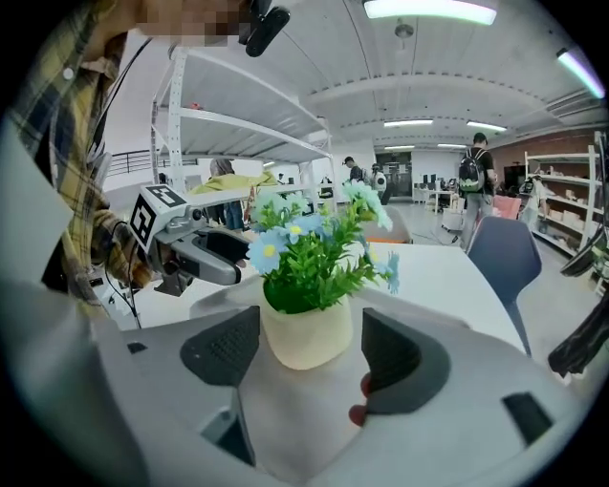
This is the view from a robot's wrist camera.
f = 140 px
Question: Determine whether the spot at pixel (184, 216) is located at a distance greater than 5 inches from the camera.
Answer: Yep

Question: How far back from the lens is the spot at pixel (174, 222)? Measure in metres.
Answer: About 0.155 metres

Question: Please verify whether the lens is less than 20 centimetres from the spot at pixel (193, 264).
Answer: Yep

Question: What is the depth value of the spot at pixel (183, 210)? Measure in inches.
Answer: About 6.7 inches

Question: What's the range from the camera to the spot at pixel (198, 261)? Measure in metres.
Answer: About 0.135 metres

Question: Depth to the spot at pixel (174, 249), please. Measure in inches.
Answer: About 5.3 inches

